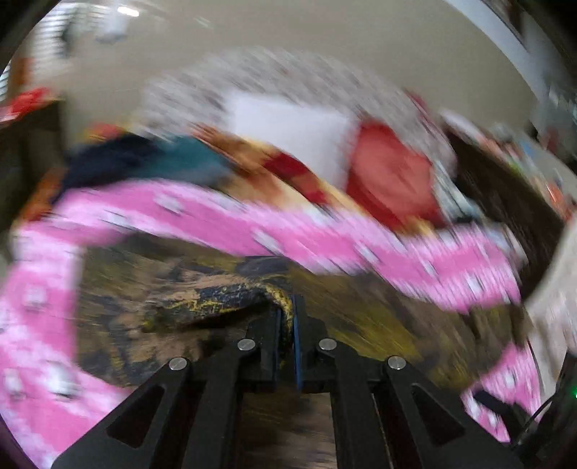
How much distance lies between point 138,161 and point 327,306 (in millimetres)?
470

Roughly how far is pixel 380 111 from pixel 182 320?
0.861 meters

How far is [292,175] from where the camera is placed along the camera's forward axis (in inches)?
21.66

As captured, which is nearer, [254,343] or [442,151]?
[254,343]

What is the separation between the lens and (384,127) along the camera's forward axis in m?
0.683

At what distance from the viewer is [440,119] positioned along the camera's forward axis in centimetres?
88.9

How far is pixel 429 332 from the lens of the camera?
22.8 centimetres

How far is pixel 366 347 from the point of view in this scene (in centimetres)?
20.9

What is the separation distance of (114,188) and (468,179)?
4.518 ft

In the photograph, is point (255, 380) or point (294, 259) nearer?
point (255, 380)

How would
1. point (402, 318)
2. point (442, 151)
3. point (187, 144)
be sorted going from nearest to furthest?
point (402, 318), point (187, 144), point (442, 151)

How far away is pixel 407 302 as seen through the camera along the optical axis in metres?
0.301

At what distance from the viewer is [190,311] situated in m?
0.142

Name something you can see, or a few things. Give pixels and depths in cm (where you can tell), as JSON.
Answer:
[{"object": "pink blanket", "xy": [289, 231], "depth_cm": 41.5}, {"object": "dark yellow-patterned cloth", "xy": [216, 303]}]

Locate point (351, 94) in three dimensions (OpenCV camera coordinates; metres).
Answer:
(0.226, -0.527, 0.636)

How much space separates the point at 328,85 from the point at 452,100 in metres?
0.842

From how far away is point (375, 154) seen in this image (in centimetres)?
67.2

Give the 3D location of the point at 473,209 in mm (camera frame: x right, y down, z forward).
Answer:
(745, -136, 647)
